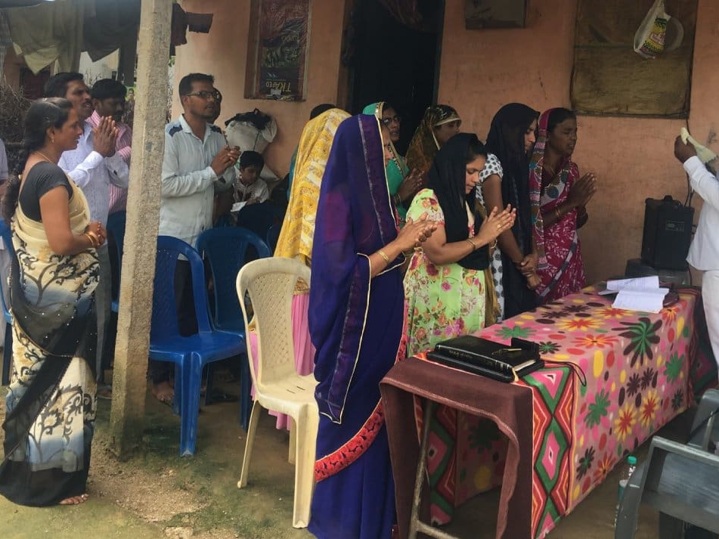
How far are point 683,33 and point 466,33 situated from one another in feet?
5.05

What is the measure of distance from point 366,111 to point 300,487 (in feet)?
5.24

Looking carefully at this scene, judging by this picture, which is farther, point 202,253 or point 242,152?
point 242,152

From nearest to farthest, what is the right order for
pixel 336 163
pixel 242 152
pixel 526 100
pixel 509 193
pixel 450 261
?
pixel 336 163
pixel 450 261
pixel 509 193
pixel 526 100
pixel 242 152

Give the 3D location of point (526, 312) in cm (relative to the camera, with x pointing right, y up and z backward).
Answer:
(80, -21, -357)

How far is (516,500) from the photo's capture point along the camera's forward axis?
2514 millimetres

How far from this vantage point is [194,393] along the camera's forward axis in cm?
364

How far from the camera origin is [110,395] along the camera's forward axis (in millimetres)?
4468

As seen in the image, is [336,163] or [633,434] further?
[633,434]

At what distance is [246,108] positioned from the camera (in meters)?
6.97

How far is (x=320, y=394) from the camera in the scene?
2862mm

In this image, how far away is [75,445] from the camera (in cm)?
318

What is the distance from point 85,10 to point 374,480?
5054 mm

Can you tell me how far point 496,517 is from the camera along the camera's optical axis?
326cm

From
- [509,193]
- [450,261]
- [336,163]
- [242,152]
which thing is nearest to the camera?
[336,163]

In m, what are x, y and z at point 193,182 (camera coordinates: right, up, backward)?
(-0.96, 0.50, -4.28)

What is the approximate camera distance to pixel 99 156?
14.0 feet

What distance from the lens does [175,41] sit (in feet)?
19.1

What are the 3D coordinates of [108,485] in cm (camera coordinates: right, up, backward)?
(-115, -99, -338)

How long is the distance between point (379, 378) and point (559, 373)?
0.68 meters

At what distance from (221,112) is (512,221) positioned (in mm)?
4464

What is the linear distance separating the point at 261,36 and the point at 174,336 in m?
3.78

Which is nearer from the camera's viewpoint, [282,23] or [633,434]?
[633,434]
